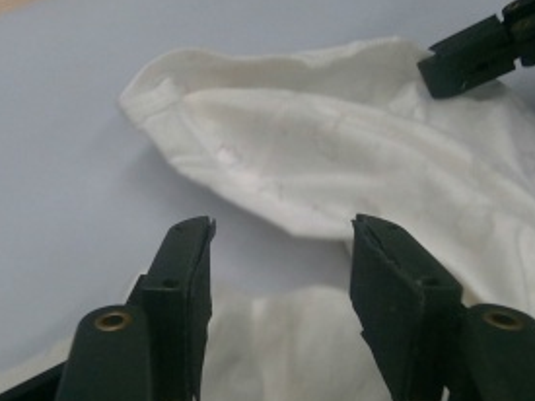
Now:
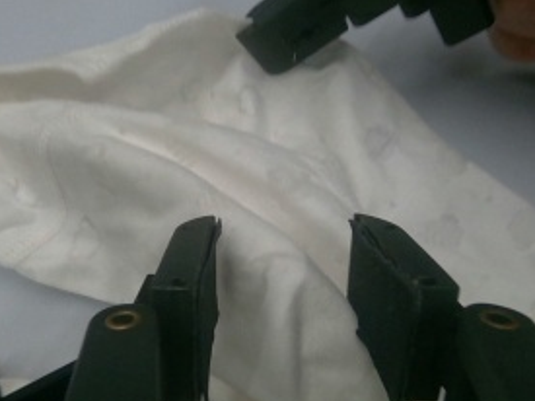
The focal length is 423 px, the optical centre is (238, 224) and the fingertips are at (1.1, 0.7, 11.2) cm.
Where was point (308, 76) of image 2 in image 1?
[468, 105]
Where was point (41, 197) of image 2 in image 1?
[244, 161]
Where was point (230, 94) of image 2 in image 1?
[406, 108]
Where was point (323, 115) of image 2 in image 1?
[483, 137]
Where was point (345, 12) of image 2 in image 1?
[517, 54]
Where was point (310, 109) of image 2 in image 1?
[471, 129]
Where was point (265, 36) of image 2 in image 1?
[442, 66]
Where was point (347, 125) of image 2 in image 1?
[504, 147]
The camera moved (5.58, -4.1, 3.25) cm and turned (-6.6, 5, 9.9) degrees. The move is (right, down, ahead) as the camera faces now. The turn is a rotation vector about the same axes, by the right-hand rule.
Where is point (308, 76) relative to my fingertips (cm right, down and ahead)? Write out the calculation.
Same point in image 1: (468, 105)
Lens distortion: small
Without the rotation = (468, 105) rotated by (6.6, -5, -9.9) degrees = (404, 21)
Shift in x = 404 − 308 = 96 px
Pixels from centre = 404 − 238 = 166 px
Depth = (focal length × move right − pixels from centre × move ahead) / shift = (423 × 5.58 − 166 × 3.25) / 96 = (2360.34 − 539.5) / 96 = 1820.84 / 96 = 19.0 cm
Right of the camera = (x − centre x) × depth / focal length = (308 − 238) × 19.0 / 423 = 3.1 cm
Down from the camera = (y − centre y) × depth / focal length = (76 − 224) × 19.0 / 423 = -6.6 cm
Offset = (right, down, depth) − fingertips = (3.1, -6.6, 19.0) − (1.1, 0.7, 11.2) = (2.0, -7.3, 7.8) cm
If I closed now, would that point be between the fingertips? no
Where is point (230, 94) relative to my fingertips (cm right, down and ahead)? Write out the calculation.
Same point in image 1: (406, 108)
Lens distortion: small
Without the rotation = (406, 108) rotated by (6.6, -5, -9.9) degrees = (344, 33)
Shift in x = 344 − 230 = 114 px
Pixels from centre = 344 − 238 = 106 px
Depth = (focal length × move right − pixels from centre × move ahead) / shift = (423 × 5.58 − 106 × 3.25) / 114 = (2360.34 − 344.5) / 114 = 2015.84 / 114 = 17.7 cm
Right of the camera = (x − centre x) × depth / focal length = (230 − 238) × 17.7 / 423 = -0.3 cm
Down from the camera = (y − centre y) × depth / focal length = (94 − 224) × 17.7 / 423 = -5.4 cm
Offset = (right, down, depth) − fingertips = (-0.3, -5.4, 17.7) − (1.1, 0.7, 11.2) = (-1.4, -6.1, 6.5) cm
If I closed now, would that point be between the fingertips? no
